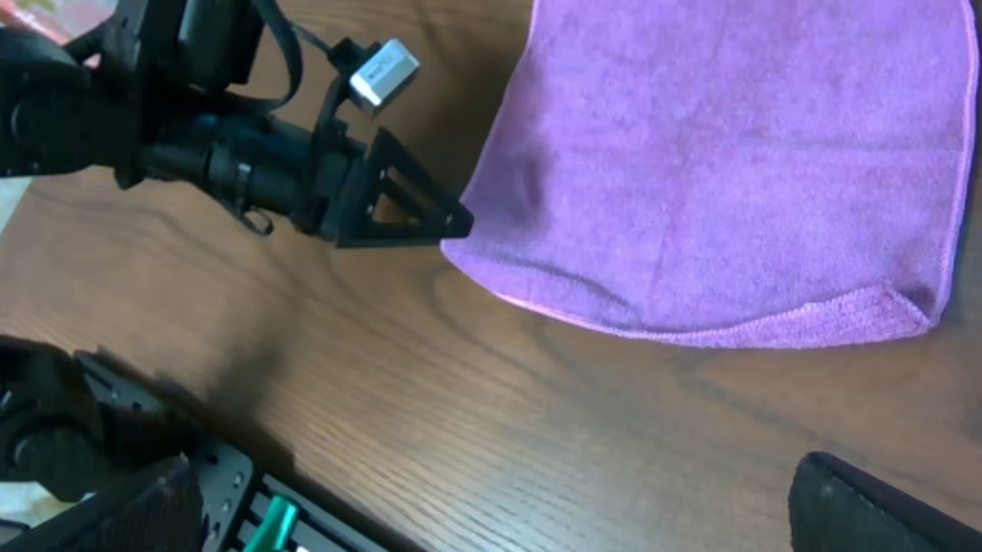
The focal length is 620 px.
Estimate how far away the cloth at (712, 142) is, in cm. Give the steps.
Actual size ~ 29.1 cm
Edge pixels: (488, 142), (971, 142)
Apparent size = 971 - 488 = 483 px
Depth = focal length * actual size / apparent size = 620 * 29.1 / 483 = 37.4 cm
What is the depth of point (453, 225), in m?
0.370
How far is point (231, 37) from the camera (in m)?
0.331
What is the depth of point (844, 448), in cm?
29.4
